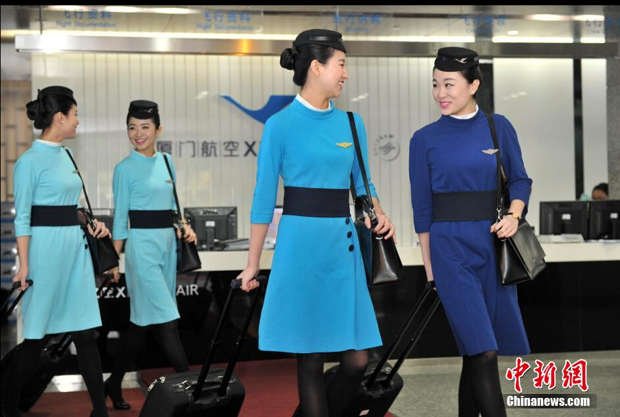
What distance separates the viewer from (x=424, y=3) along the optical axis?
788 cm

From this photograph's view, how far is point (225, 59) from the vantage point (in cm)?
899

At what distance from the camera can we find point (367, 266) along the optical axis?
2752 mm

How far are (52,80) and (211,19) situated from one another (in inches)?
84.0

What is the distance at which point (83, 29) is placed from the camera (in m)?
7.57

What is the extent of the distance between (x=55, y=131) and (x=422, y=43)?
4961 millimetres

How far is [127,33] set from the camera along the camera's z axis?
7.61 m

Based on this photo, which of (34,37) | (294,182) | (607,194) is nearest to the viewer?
(294,182)

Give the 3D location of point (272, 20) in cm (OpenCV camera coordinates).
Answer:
(-37, -185, 776)

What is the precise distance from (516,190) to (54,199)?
211 cm

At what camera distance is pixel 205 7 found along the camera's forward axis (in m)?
7.61

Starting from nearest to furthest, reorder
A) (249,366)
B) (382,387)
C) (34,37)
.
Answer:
(382,387), (249,366), (34,37)

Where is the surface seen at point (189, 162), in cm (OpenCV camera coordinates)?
(-137, -52, 895)

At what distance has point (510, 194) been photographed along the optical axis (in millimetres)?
2949

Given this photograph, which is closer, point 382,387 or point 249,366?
point 382,387

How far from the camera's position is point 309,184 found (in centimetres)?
265

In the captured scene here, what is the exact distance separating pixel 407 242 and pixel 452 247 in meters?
6.51

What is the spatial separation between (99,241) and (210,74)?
5.31 meters

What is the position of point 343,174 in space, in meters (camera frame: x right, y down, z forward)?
(0.12, -0.12, 2.70)

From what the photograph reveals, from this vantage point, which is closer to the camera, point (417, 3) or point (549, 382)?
point (549, 382)

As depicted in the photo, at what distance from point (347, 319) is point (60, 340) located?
228cm

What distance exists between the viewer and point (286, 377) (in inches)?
215

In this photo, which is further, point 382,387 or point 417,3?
point 417,3
